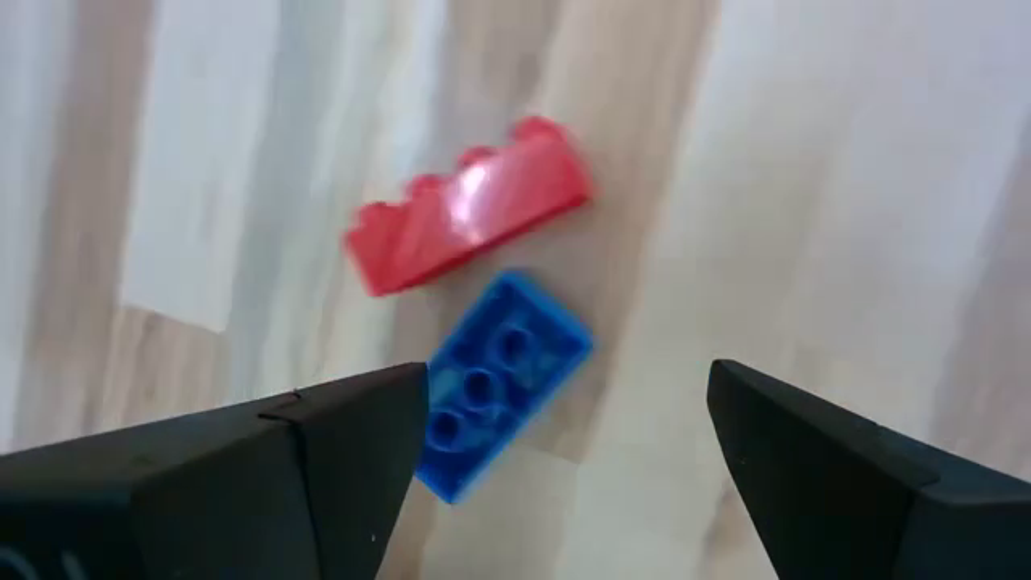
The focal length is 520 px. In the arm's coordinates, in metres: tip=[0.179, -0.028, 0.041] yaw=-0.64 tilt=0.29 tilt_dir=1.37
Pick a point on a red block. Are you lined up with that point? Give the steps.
Red block: at (517, 184)
Where the gripper would land: (574, 349)
Error right in the image ≈ -0.015 m
Error up in the image ≈ 0.046 m
Image right, in the arm's axes = (cos(yaw), sin(yaw)) = (cos(-0.64), sin(-0.64)) = (0.802, -0.597)
Image up, in the arm's axes = (-sin(yaw), cos(yaw)) = (0.597, 0.802)
Move = error right · image right + error up · image up = -0.015 · (0.802, -0.597) + 0.046 · (0.597, 0.802) = (0.015, 0.046) m
Goal = tip + move = (0.179, -0.028) + (0.015, 0.046) = (0.194, 0.018) m
Length of the move = √(0.015² + 0.046²) = 0.048 m
Lined up (within 0.02 m)? 0.048 ≥ 0.02, so no
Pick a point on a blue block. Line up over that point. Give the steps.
Blue block: at (517, 345)
Where the gripper would land: (574, 349)
Error right in the image ≈ -0.016 m
Error up in the image ≈ 0.000 m
Image right, in the arm's axes = (cos(yaw), sin(yaw)) = (cos(-0.64), sin(-0.64)) = (0.802, -0.597)
Image up, in the arm's axes = (-sin(yaw), cos(yaw)) = (0.597, 0.802)
Move = error right · image right + error up · image up = -0.016 · (0.802, -0.597) + 0.000 · (0.597, 0.802) = (-0.013, 0.010) m
Goal = tip + move = (0.179, -0.028) + (-0.013, 0.010) = (0.166, -0.018) m
Length of the move = √((-0.013)² + 0.010²) = 0.016 m
Lined up to begin with (within 0.02 m)? 0.016 < 0.02, so yes
